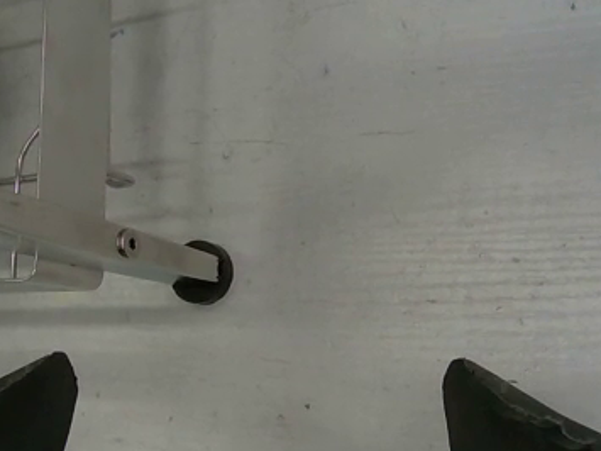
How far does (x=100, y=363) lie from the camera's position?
26.0cm

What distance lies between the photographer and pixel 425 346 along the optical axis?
215 millimetres

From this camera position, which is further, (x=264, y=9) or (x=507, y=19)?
(x=264, y=9)

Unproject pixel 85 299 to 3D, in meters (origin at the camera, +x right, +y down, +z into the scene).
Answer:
(-0.088, 0.030, 0.268)

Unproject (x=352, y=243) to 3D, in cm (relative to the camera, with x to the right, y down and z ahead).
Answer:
(1.8, 0.7, 23.0)

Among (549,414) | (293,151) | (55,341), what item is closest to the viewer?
(549,414)

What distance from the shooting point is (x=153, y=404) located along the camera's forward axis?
24.8cm

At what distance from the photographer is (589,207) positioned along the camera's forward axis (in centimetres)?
20.5

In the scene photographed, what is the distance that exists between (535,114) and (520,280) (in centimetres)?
5.3

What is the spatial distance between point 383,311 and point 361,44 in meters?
0.094

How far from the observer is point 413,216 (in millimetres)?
224

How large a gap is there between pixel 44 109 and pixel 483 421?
143 mm

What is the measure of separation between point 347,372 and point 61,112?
0.399ft

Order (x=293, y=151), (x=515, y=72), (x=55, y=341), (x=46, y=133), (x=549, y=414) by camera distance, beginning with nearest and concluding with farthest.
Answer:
(x=549, y=414), (x=46, y=133), (x=515, y=72), (x=293, y=151), (x=55, y=341)

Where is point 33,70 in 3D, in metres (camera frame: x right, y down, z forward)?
(-0.119, -0.068, 0.299)

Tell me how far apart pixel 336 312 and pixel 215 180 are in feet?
0.230

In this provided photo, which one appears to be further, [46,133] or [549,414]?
[46,133]

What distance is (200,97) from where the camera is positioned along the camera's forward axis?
26.4 cm

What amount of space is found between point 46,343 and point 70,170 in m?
0.109

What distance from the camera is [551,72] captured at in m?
0.217

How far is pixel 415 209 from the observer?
0.225 m

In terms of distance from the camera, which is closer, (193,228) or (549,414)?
(549,414)

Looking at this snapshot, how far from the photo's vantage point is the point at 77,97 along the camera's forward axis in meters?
0.200
